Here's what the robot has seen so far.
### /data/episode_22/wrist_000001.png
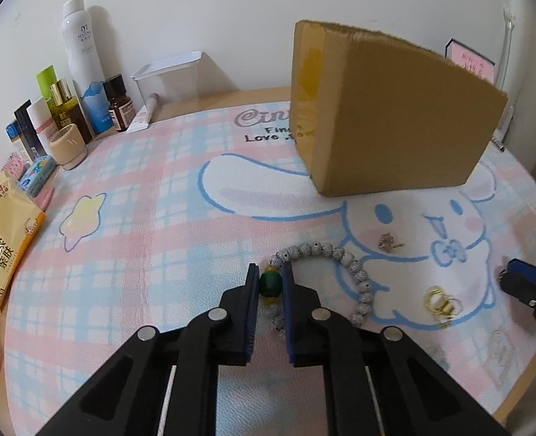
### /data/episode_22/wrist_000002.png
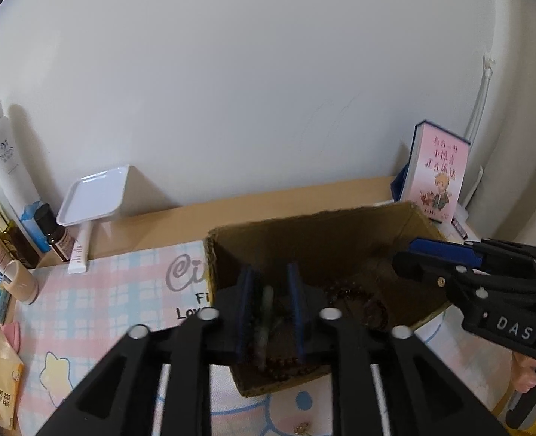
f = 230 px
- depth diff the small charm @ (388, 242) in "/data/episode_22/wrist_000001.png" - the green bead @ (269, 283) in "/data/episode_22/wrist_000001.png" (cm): 2.6
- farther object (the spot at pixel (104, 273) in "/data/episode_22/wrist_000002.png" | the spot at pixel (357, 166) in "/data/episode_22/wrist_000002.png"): spot at pixel (357, 166) in "/data/episode_22/wrist_000002.png"
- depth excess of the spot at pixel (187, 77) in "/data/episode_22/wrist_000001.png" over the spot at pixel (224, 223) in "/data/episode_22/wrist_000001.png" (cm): 9.9
